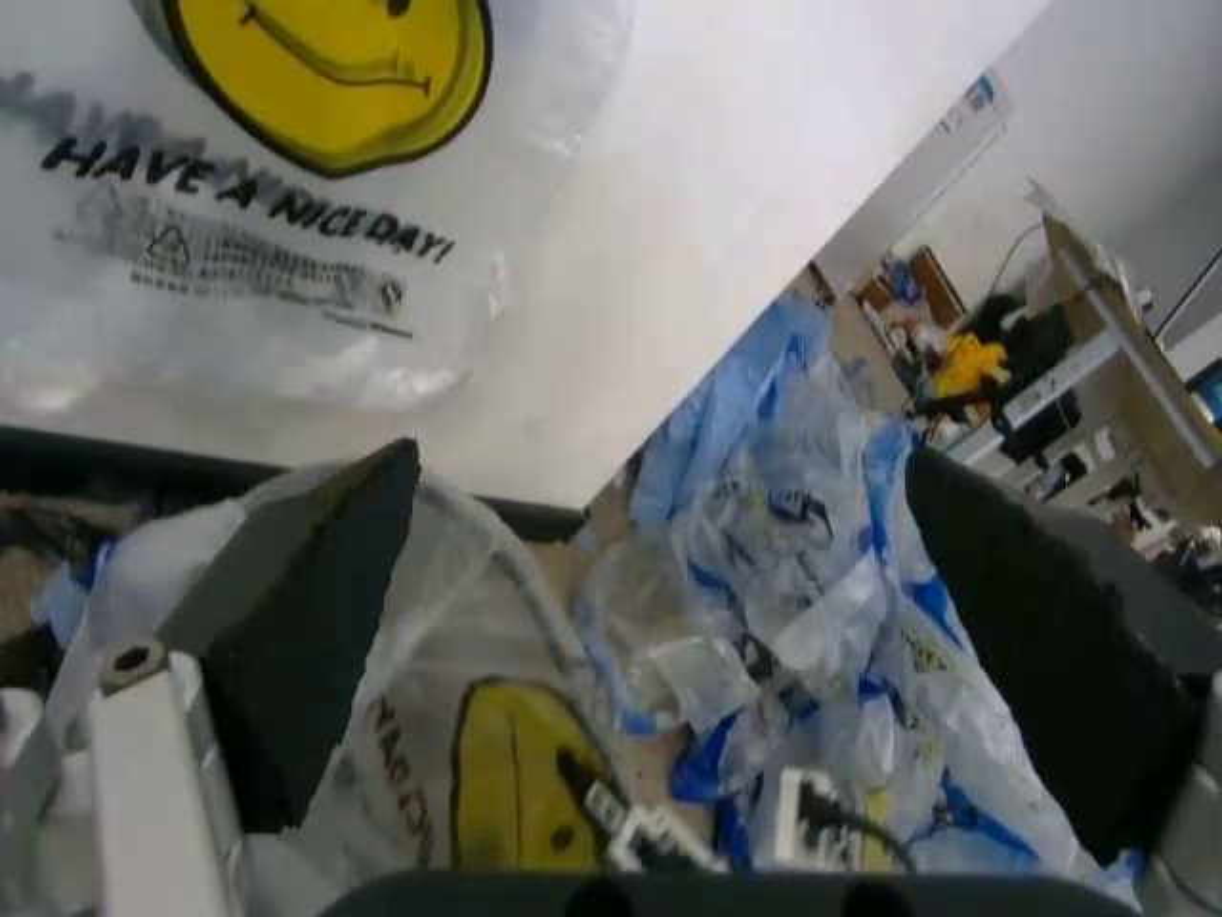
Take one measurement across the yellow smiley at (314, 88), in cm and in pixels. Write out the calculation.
True size ~ 13.5 cm
Endpoints: (207, 88), (484, 88)
Size in pixels = 484 - 207 = 277 px
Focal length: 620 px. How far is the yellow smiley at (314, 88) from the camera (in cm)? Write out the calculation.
Depth = focal length * true size / size in pixels = 620 * 13.5 / 277 = 30.2 cm
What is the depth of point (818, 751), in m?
0.815
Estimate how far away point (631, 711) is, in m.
0.738
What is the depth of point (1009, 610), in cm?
9.6
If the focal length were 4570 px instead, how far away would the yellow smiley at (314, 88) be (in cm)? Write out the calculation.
Depth = focal length * true size / size in pixels = 4570 * 13.5 / 277 = 222.7 cm
